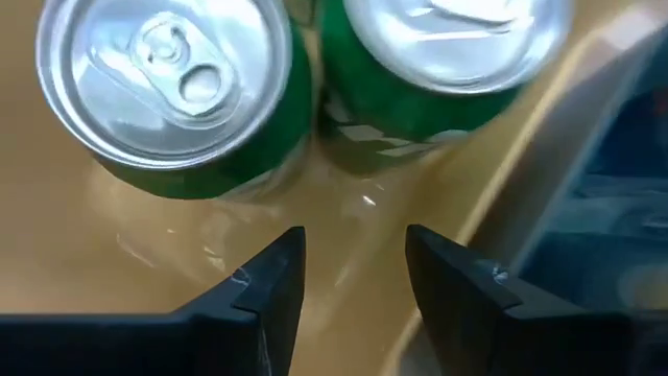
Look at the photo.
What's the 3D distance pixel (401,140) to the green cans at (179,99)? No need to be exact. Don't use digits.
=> six centimetres
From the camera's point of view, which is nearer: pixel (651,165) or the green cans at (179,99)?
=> the green cans at (179,99)
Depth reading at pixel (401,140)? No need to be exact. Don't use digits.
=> ten centimetres
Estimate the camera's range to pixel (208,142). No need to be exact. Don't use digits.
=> seven centimetres
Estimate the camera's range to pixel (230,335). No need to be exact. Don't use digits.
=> four centimetres
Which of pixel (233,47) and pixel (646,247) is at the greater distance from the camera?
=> pixel (646,247)
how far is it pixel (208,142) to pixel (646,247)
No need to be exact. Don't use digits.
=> fifteen centimetres
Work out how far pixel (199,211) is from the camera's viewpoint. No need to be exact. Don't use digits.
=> nineteen centimetres
